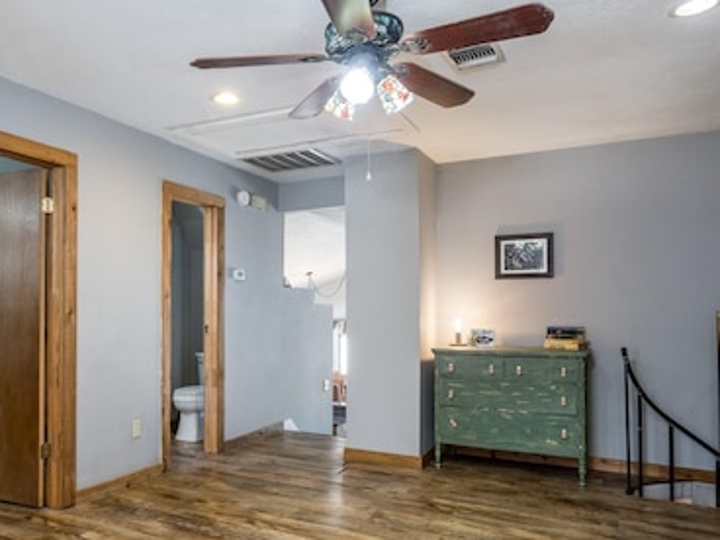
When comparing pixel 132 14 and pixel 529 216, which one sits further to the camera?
pixel 529 216

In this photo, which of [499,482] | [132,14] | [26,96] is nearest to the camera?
[132,14]

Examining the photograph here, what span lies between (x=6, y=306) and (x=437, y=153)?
3296 millimetres

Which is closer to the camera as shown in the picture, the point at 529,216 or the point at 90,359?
the point at 90,359

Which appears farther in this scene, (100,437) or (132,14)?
(100,437)

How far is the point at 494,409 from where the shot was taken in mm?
4241

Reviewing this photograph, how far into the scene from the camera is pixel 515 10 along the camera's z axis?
73.1 inches

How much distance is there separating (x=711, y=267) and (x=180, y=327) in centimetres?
449

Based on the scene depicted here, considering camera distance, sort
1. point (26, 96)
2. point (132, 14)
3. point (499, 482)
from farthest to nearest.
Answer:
point (499, 482), point (26, 96), point (132, 14)

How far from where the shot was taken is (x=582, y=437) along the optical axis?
4.09 m

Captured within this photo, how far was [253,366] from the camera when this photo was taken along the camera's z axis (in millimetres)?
4993

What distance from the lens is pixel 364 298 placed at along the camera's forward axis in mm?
4536

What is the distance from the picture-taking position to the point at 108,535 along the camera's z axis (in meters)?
2.71

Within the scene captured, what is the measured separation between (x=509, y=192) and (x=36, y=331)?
143 inches

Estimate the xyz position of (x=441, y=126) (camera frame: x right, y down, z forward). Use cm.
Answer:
(50, -93, 396)

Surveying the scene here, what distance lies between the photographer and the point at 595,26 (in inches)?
107

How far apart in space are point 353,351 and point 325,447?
3.11ft

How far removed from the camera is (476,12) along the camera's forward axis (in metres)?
2.56

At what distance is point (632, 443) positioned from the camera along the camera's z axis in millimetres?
4387

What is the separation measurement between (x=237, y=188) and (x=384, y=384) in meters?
2.07

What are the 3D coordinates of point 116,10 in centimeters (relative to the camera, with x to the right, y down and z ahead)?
(-102, -107, 231)

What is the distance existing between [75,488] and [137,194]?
1.95 m

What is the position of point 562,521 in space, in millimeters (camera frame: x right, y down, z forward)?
(1114, 1428, 3316)
